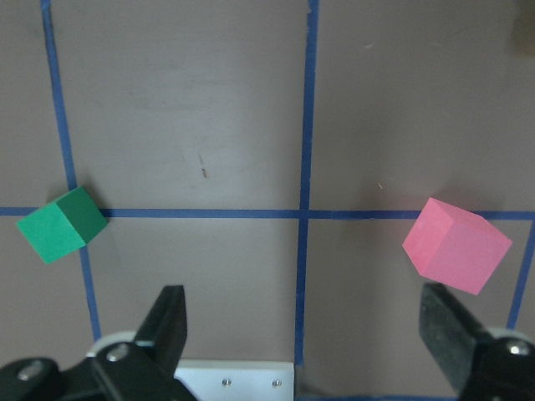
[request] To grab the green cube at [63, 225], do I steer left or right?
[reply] Left
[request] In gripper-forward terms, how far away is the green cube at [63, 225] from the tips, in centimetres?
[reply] Roughly 19.3 centimeters
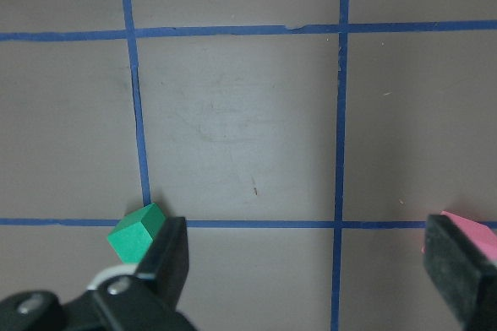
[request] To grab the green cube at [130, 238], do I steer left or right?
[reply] Left
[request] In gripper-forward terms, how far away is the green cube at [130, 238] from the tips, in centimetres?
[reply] Roughly 26.2 centimeters
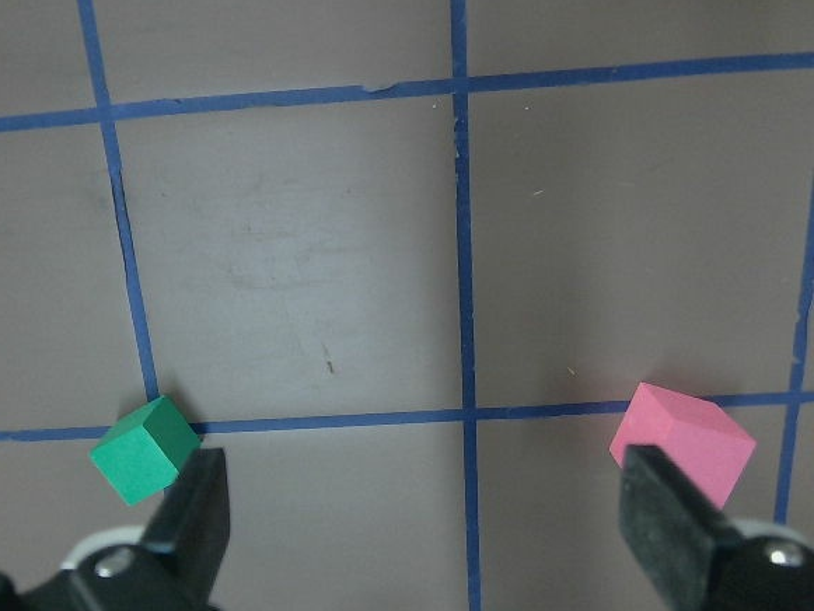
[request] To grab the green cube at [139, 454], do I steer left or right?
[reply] Left
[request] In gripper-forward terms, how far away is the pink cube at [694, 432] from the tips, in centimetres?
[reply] Roughly 25.6 centimeters
